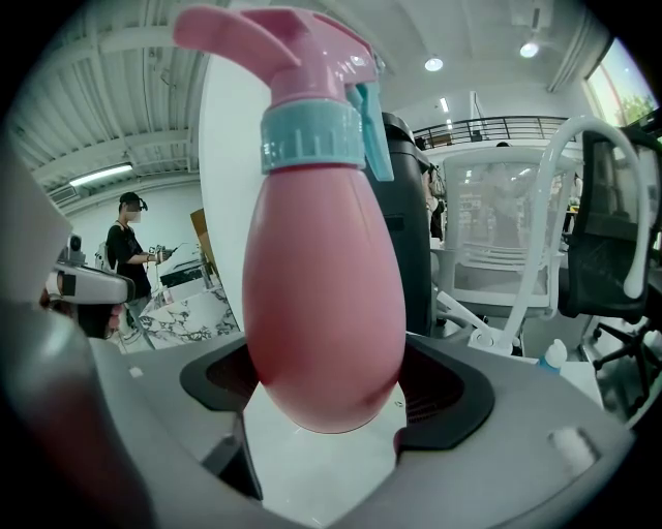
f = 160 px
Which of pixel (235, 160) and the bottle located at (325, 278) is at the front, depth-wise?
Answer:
Pretty sure it's the bottle located at (325, 278).
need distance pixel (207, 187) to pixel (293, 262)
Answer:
Somewhere around 57.4 cm.
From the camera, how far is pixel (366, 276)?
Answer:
4.9 cm.
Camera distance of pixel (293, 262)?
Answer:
Pixel (293, 262) sits about 4.5 cm away.
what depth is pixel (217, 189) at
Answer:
I'd say 42.2 cm.
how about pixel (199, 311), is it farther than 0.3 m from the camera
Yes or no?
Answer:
Yes.
